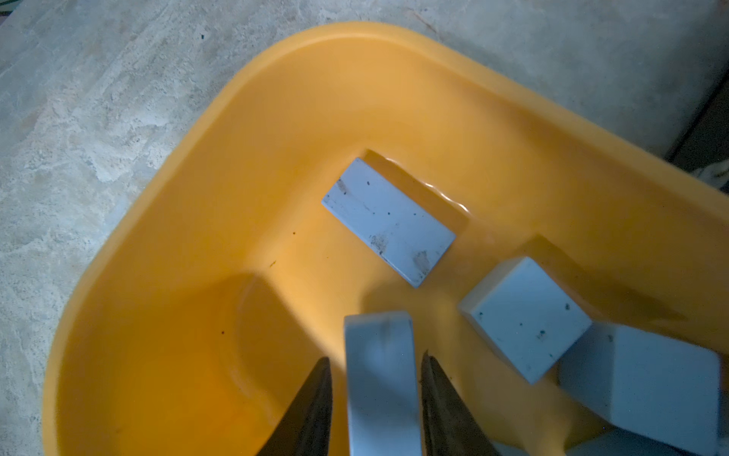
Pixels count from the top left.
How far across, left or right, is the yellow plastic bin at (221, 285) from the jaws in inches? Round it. left by 3 in
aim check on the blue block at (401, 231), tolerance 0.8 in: no
